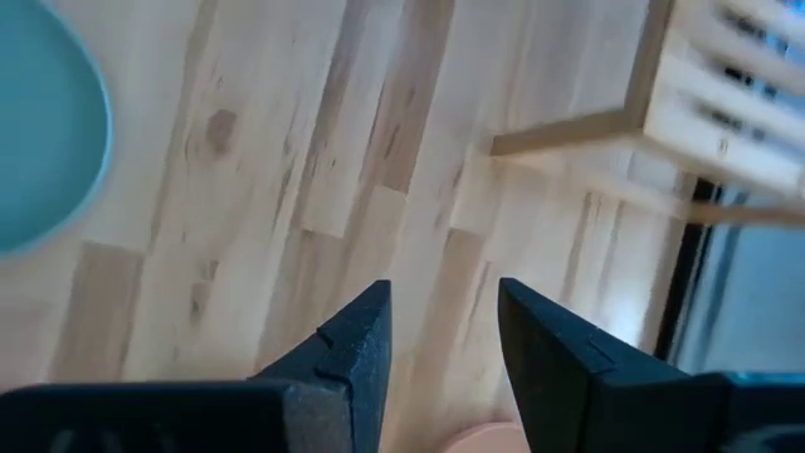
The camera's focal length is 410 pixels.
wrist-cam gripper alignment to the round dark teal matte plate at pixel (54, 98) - Left by 247 mm, up by 41 mm.
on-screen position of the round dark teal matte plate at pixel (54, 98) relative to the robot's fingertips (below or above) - Above.
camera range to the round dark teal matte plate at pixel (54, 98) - 267 mm.
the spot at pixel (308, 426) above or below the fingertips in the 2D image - Below.
